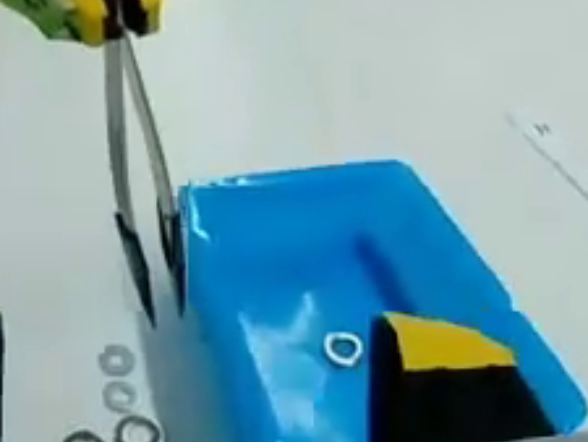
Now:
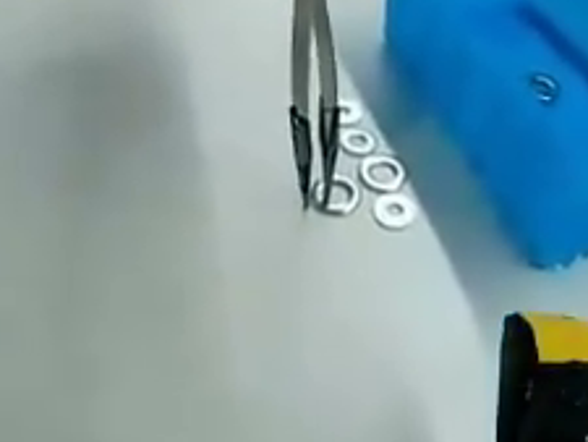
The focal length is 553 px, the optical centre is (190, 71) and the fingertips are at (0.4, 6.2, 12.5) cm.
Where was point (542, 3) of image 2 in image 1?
[378, 236]
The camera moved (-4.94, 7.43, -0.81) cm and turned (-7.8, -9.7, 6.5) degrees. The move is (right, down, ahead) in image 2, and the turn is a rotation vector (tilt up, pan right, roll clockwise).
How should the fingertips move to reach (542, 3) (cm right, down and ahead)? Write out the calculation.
Match in image 1: (378, 236)
Lens distortion: too large to triangulate
Estimated depth ≈ 26.8 cm
Right of the camera ≈ 20.0 cm
Down from the camera ≈ -3.8 cm
From the fingertips = (right, down, depth) - fingertips = (20.0, -3.8, 26.8) - (0.4, 6.2, 12.5) = (19.6, -10.0, 14.3) cm
Is that point where the fingertips would close? no
